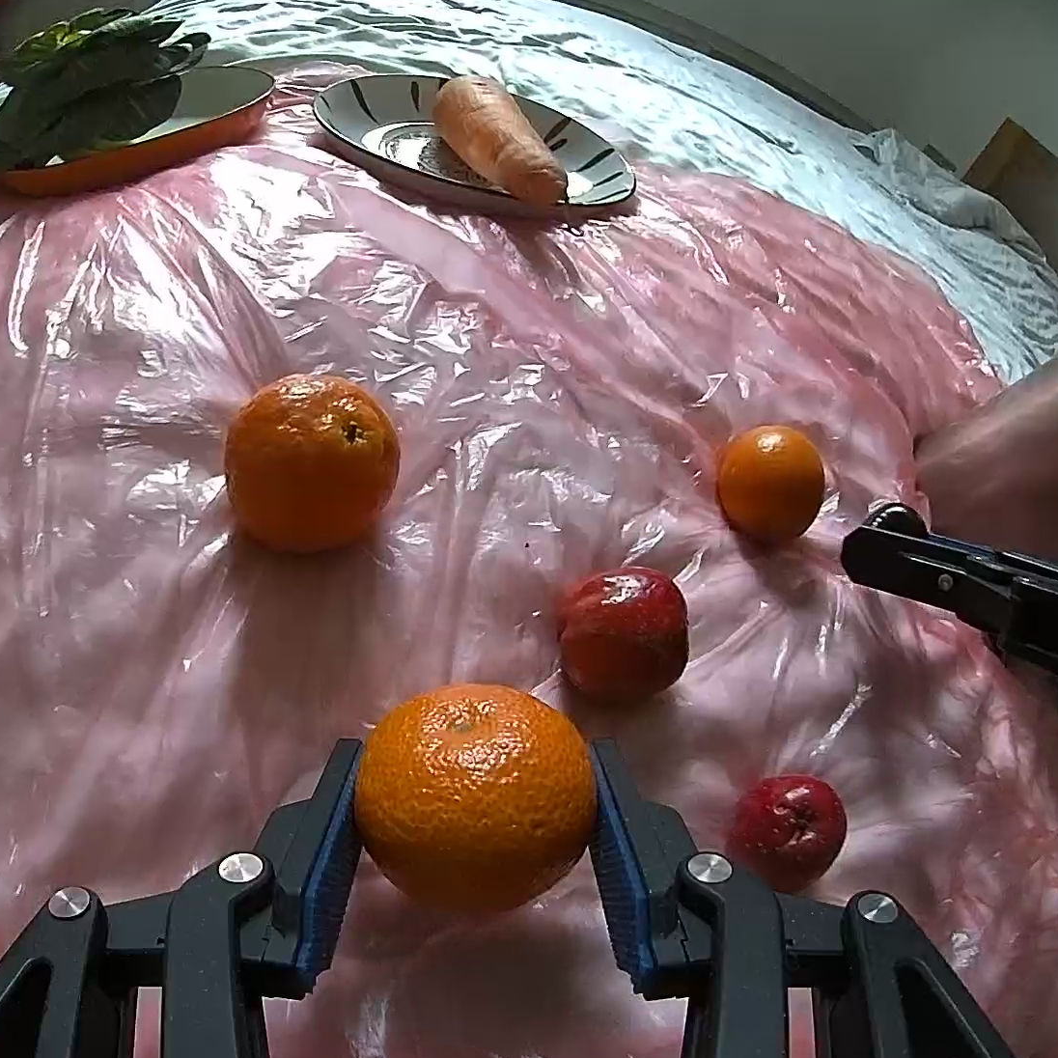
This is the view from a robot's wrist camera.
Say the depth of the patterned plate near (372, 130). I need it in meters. 0.262m, roughly.
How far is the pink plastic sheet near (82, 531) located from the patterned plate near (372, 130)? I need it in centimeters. Close to 29.5cm.
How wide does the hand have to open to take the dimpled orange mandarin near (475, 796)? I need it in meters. 0.043m or so.
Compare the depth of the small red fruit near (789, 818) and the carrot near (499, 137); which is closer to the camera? That would be the small red fruit.
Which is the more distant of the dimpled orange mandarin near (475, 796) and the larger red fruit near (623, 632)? The larger red fruit sits farther back.
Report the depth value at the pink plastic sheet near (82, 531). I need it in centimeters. The pink plastic sheet near (82, 531) sits about 12.3cm away.
